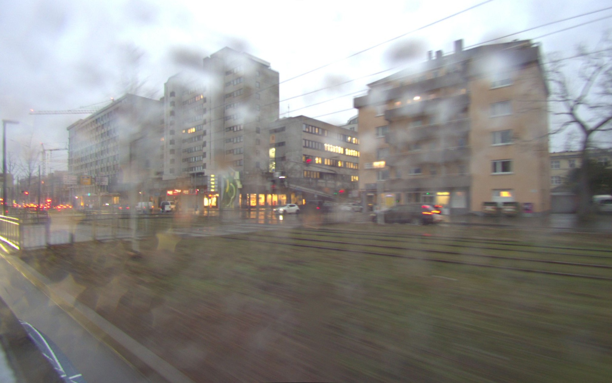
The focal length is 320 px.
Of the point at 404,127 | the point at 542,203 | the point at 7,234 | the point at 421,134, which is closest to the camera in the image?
the point at 7,234

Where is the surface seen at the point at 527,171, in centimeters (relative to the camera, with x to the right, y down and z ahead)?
(2080, -168, 2927)

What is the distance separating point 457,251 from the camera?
9363 mm

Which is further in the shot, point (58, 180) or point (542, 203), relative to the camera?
point (58, 180)

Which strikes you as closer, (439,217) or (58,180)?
(439,217)

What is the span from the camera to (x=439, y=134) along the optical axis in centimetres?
3449

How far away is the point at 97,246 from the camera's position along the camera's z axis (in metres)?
10.5

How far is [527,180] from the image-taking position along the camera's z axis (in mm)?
29262

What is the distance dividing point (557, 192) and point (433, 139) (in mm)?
26233

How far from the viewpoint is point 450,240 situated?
12088mm

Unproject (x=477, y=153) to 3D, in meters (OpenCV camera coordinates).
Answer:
(17.74, -3.66, 32.00)

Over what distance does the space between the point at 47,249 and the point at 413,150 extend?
3594 cm

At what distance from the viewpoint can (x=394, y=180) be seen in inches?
1549

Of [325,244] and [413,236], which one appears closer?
[325,244]

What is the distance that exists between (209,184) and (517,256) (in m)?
47.4

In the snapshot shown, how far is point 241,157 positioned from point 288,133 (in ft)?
40.4

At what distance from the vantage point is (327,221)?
20.6 m

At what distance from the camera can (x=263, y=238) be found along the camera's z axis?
1411 cm

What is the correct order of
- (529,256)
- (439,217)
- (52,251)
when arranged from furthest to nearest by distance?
(439,217) → (52,251) → (529,256)

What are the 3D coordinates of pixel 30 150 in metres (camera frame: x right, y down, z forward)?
(-19.44, -2.76, 22.83)

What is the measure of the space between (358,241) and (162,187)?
7000 cm

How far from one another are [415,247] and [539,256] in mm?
3192

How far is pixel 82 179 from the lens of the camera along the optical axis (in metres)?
66.9
